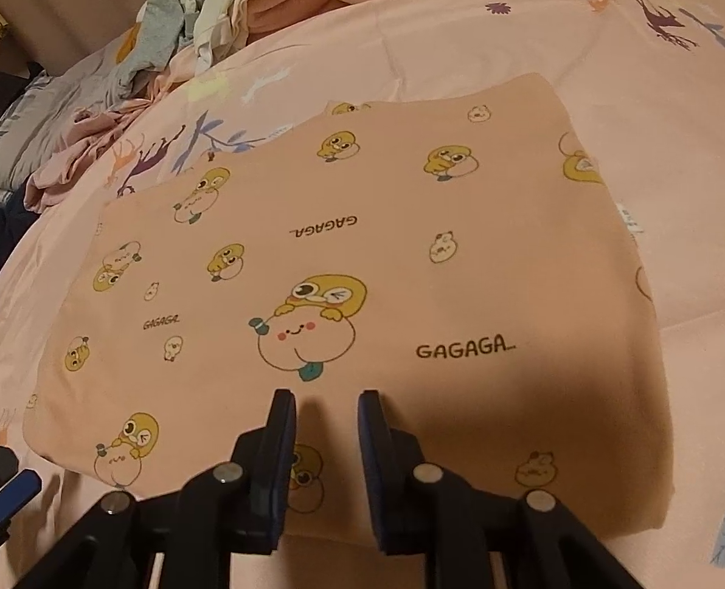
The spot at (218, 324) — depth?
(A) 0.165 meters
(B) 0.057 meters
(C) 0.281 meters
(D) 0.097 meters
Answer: A
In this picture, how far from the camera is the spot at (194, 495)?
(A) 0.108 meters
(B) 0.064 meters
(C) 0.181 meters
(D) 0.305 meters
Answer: B
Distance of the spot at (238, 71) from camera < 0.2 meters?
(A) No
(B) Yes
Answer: A
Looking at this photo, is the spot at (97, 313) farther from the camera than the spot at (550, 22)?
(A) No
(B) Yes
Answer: A
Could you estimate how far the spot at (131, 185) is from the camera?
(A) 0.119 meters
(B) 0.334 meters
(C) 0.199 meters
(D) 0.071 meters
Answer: B
